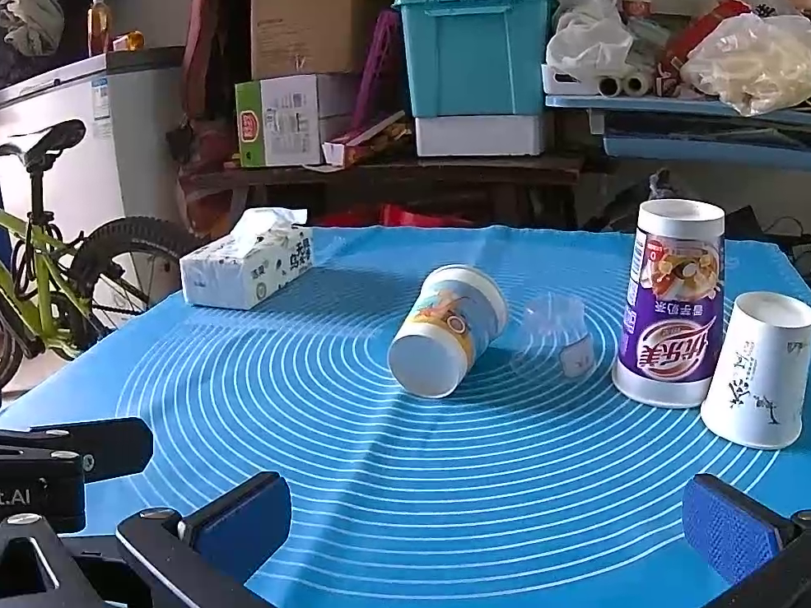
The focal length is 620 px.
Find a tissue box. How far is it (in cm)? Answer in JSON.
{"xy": [252, 262], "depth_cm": 54.6}
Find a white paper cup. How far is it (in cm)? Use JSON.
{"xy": [458, 314], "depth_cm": 39.9}
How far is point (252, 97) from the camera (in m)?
1.245
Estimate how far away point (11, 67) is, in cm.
130.2
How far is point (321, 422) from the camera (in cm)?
37.6
